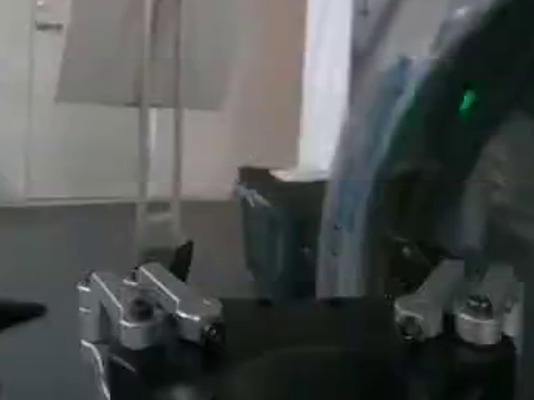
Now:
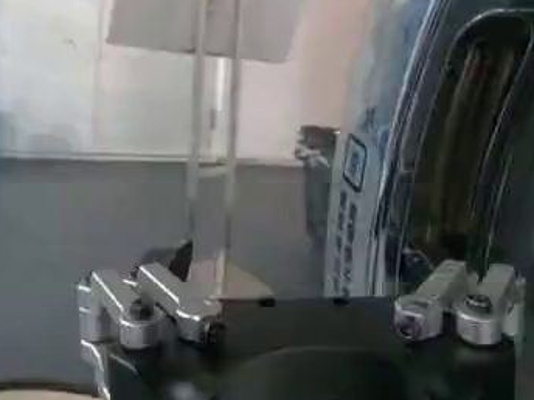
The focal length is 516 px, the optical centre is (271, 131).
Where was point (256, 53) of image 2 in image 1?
[195, 104]
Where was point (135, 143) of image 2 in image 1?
[69, 188]
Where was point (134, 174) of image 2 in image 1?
[70, 220]
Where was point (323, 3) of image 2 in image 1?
[250, 47]
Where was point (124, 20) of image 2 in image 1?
[71, 78]
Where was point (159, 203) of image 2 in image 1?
[100, 249]
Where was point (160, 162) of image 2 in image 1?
[95, 205]
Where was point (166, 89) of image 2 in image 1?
[99, 132]
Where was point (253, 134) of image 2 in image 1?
[188, 173]
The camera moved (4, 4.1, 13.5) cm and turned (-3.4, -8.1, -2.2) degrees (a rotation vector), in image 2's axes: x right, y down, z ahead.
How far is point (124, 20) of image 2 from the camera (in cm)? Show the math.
Match in image 1: (71, 78)
Lens distortion: small
With the camera's turn undone = (71, 78) rotated by (3.4, 8.1, 2.2) degrees = (152, 44)
Disparity in x = 152 - 124 = 28 px
Pixels from centre = 152 - 271 = -119 px
Depth = (focal length * move right - pixels from centre * move ahead) / disparity = (516 * 4 - (-119) * 13.5) / 28 = (2064 - (-1606.5)) / 28 = 3670.5 / 28 = 131.1 cm
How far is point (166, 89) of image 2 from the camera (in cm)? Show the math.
Match in image 1: (99, 132)
Lens distortion: small
With the camera's turn undone = (99, 132) rotated by (3.4, 8.1, 2.2) degrees = (177, 97)
Disparity in x = 177 - 166 = 11 px
Pixels from centre = 177 - 271 = -94 px
Depth = (focal length * move right - pixels from centre * move ahead) / disparity = (516 * 4 - (-94) * 13.5) / 11 = (2064 - (-1269)) / 11 = 3333 / 11 = 303.0 cm
